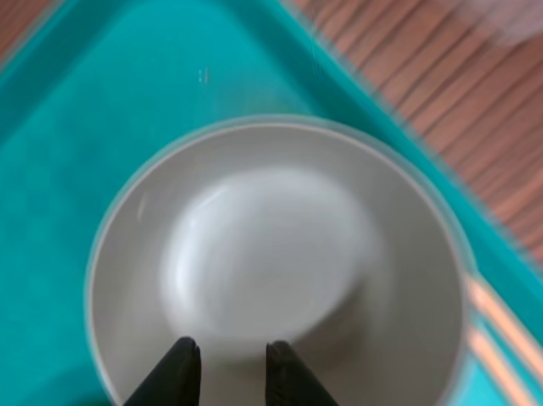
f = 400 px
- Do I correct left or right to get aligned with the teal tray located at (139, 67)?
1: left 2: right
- 1
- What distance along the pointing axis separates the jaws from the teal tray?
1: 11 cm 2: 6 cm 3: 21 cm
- 1
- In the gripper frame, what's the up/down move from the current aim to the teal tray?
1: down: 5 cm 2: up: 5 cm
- 2
